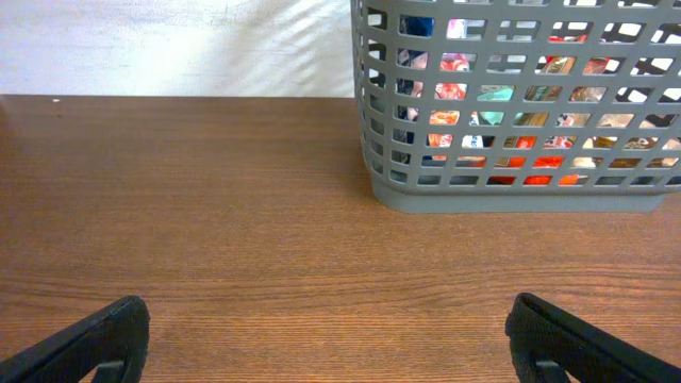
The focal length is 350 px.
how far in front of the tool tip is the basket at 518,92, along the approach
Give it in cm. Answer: 20.0cm more.
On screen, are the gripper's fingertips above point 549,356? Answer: Yes.
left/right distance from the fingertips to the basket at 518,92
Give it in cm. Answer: Roughly 13.6cm to the right.
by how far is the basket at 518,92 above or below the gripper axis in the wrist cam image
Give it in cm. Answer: 2.6cm up.
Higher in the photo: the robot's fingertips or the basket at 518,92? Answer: In the photo, the basket at 518,92 appears higher than the robot's fingertips.
